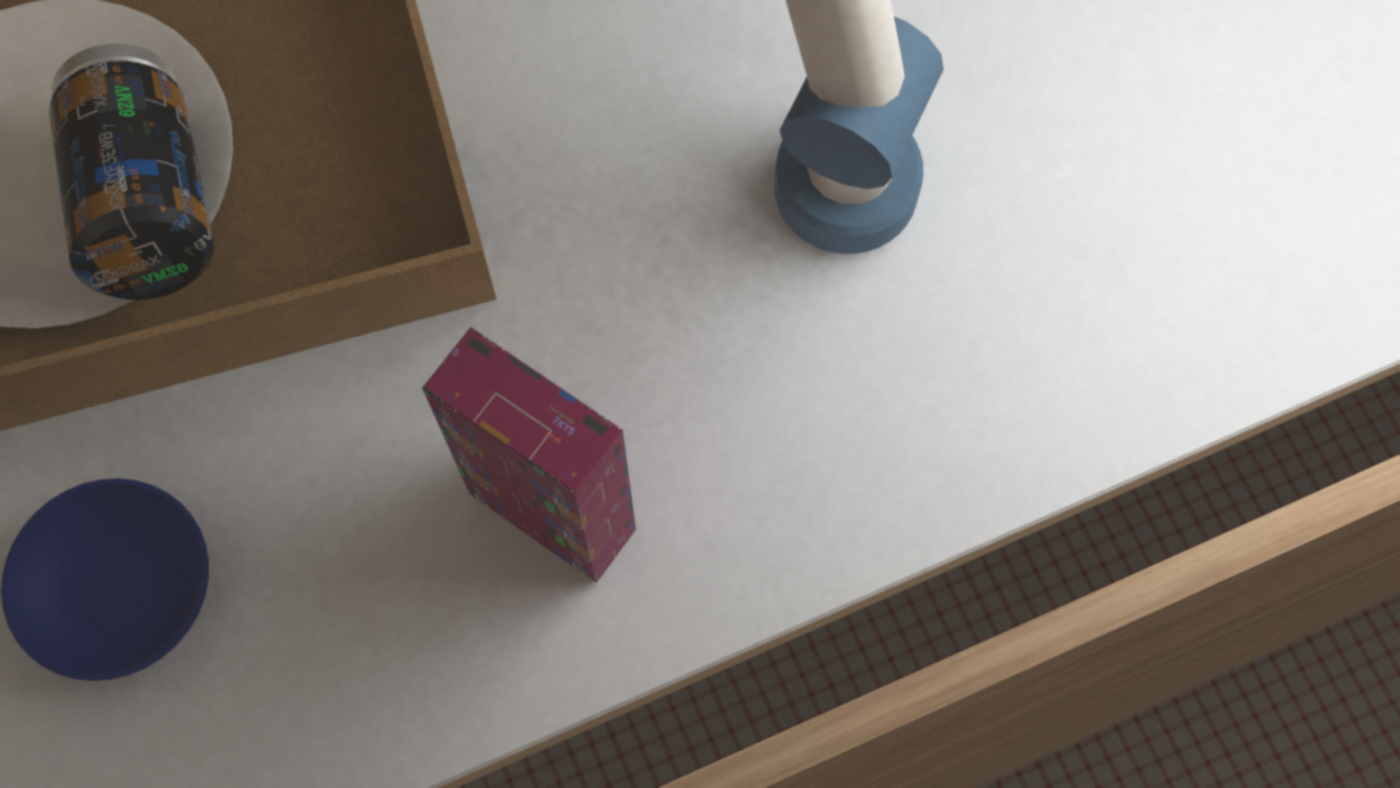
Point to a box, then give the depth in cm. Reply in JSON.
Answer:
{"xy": [534, 453], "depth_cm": 85.0}

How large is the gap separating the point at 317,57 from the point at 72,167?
0.617 feet

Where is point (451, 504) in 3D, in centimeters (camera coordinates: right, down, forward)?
(-14.4, 6.4, 104.0)

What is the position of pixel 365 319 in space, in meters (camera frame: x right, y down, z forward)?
(-0.196, -0.044, 1.054)

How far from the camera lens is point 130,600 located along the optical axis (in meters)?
1.018

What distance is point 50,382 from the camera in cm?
101.1

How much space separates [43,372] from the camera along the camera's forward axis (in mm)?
997

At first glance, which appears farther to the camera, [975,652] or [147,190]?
[147,190]

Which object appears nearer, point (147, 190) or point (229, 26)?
point (147, 190)

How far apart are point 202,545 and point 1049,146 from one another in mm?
561

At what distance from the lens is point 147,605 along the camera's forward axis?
101.7 cm

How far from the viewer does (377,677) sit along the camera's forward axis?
1.007 m

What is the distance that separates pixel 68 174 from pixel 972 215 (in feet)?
1.736

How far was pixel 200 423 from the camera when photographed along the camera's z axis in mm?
1056

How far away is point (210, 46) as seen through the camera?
44.63 inches

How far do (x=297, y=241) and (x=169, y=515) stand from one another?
18.5 centimetres

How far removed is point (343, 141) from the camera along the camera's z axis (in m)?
1.112

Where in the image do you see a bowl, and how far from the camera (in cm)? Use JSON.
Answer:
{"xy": [105, 579], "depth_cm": 102.1}

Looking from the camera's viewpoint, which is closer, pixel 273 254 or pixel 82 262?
pixel 82 262
